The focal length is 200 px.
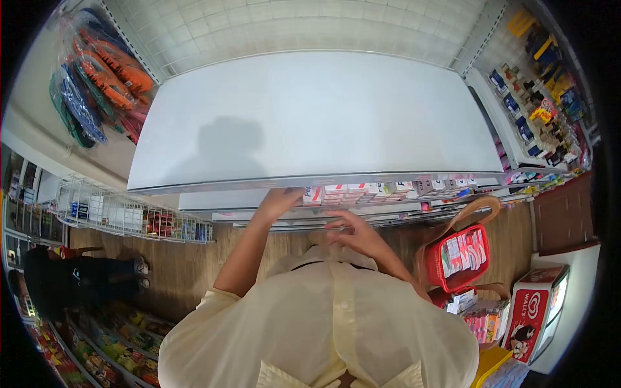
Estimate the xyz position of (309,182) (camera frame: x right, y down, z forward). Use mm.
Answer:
(12, -16, 312)

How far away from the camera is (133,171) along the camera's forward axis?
33.2 centimetres

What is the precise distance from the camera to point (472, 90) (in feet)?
1.187

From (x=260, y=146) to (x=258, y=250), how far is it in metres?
0.209

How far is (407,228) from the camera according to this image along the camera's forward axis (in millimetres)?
1334

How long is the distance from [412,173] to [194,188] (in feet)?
1.249

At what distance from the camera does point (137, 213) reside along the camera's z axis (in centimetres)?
66.5

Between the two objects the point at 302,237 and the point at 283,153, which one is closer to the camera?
the point at 283,153

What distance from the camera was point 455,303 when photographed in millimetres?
609

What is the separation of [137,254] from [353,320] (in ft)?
6.421

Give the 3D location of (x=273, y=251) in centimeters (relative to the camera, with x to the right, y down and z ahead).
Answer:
(-20.4, 42.2, 138.3)

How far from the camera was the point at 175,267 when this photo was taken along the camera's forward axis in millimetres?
1314

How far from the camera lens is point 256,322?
0.614ft

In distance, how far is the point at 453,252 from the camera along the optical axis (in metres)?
0.767

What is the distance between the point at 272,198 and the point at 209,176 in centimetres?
15.3

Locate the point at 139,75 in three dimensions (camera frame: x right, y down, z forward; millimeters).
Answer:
(-433, -311, 325)

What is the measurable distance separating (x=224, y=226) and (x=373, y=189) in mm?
1276

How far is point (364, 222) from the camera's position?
416mm

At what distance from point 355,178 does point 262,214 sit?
202mm
